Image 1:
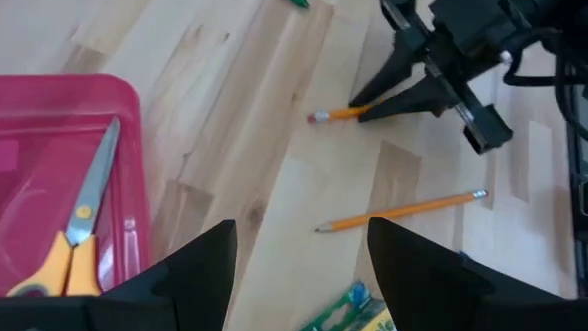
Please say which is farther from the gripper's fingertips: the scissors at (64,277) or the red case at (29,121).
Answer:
The red case.
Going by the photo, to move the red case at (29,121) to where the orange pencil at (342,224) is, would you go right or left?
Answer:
Right.
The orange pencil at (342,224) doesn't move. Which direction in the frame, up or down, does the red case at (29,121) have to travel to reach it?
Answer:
Down.
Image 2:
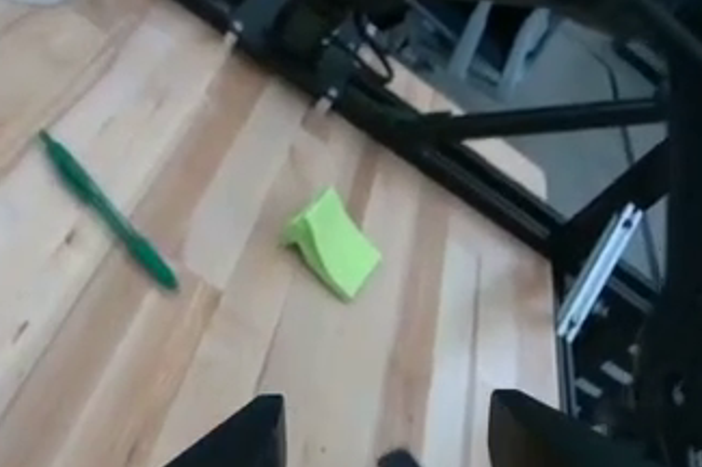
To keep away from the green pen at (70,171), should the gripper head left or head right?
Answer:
Right.
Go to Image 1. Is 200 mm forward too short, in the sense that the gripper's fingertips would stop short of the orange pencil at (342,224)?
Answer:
No.
